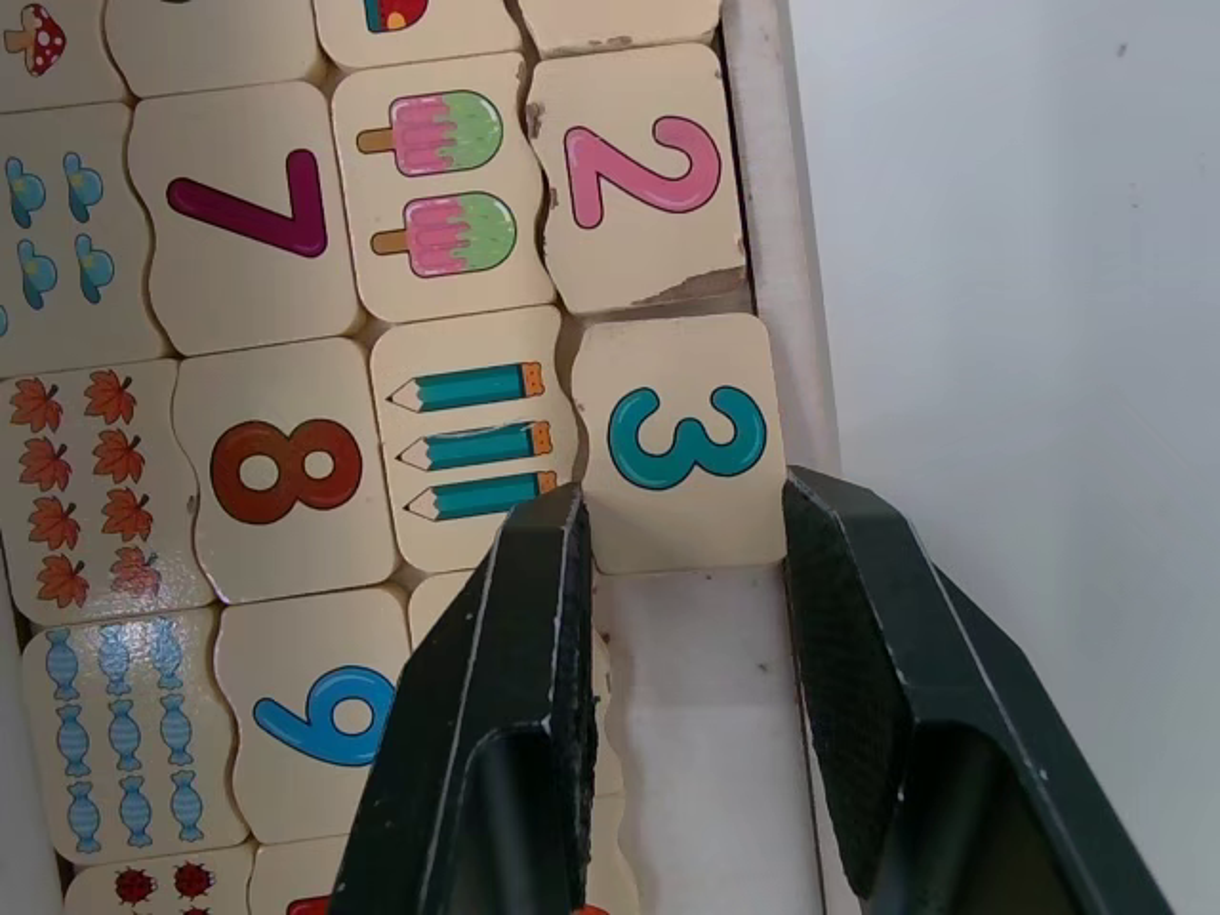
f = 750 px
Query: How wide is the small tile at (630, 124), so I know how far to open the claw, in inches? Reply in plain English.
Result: The physical width of the small tile at (630, 124) comes out to 1.0 in.
